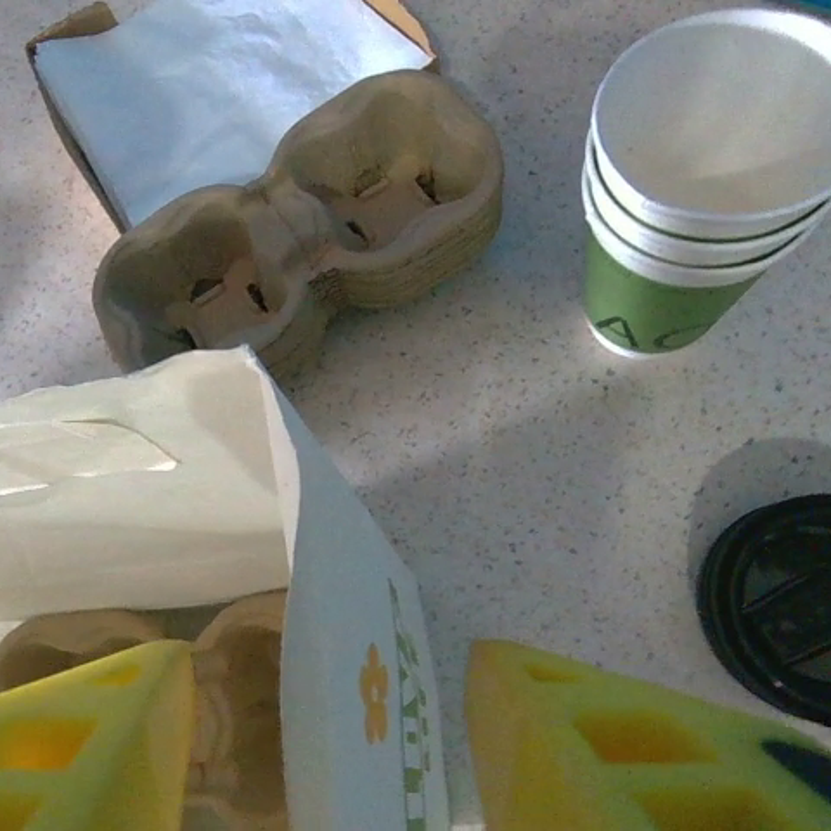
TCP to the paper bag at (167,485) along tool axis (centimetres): 8.4
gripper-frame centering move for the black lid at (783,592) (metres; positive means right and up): (+0.194, -0.117)
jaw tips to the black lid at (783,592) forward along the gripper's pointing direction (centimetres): 15.4
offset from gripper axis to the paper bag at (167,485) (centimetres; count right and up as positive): (-4.1, -2.2)
